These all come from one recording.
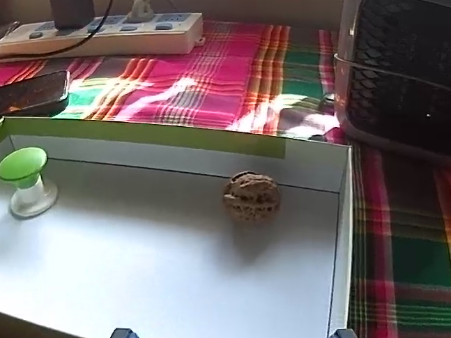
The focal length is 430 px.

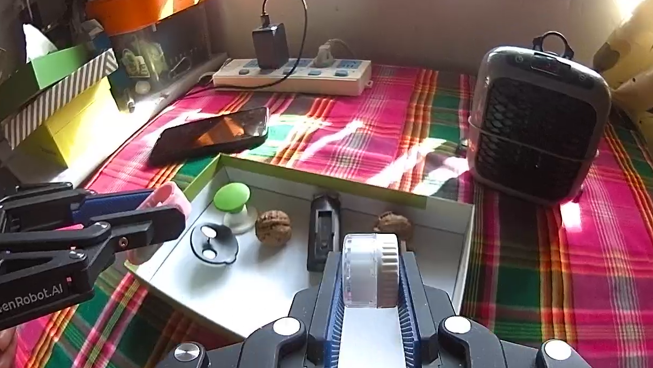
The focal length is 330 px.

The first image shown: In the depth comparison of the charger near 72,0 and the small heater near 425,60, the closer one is the small heater.
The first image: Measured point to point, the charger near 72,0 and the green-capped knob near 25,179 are 30.5 cm apart.
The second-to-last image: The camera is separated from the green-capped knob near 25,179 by 23.2 cm.
